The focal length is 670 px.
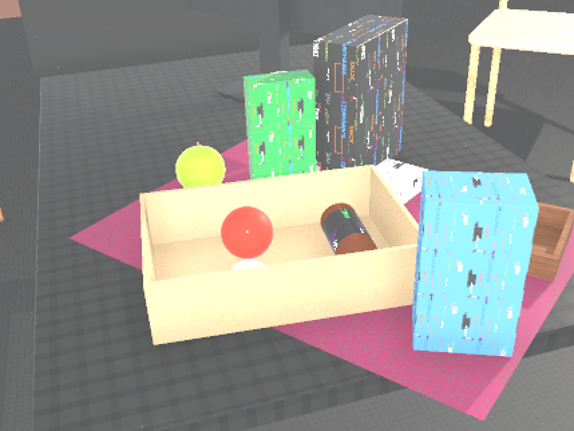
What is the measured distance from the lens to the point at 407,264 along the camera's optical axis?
0.707 meters

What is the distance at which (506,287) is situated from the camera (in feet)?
2.028

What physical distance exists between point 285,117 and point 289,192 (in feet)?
0.398

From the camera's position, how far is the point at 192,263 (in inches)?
32.13

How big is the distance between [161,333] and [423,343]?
0.872 feet

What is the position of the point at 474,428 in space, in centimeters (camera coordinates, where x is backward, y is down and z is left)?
(-137.6, 43.9, -38.5)

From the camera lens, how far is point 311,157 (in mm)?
959

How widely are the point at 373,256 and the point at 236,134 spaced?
53.9 cm

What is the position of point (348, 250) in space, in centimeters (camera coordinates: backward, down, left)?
(-75.9, 4.0, -7.0)

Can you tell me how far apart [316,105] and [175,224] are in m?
0.262

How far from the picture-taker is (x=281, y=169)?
958mm

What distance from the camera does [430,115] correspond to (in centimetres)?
121.0

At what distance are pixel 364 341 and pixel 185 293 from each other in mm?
189

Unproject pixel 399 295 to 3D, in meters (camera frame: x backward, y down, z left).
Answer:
(-0.725, 0.086, -0.122)

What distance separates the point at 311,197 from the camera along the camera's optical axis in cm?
87.0

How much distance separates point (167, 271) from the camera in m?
0.803

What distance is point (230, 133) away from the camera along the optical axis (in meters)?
1.174
